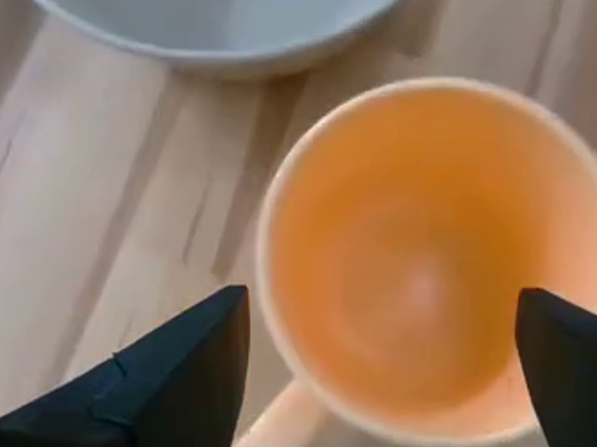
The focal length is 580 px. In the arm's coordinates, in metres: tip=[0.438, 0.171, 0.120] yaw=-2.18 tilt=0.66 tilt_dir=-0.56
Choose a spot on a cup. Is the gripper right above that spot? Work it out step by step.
Cup: at (381, 329)
Going straight down, the gripper lands at: (381, 358)
Offset right in the picture: about 0.000 m
Offset up in the picture: about 0.011 m
Picture right, in the arm's axes = (cos(yaw), sin(yaw)) = (cos(-2.18), sin(-2.18)) = (-0.572, -0.820)
Picture up, in the arm's axes = (-sin(yaw), cos(yaw)) = (0.820, -0.572)
Move = offset right * picture right + offset up * picture up = 0.000 * (-0.572, -0.820) + 0.011 * (0.820, -0.572) = (0.009, -0.006) m
Goal = tip + move = (0.438, 0.171) + (0.009, -0.006) = (0.447, 0.165) m
Distance to move = sqrt(0.009^2 + (-0.006)^2) = 0.011 m
Lined up (within 0.02 m)? 0.011 < 0.02, so yes
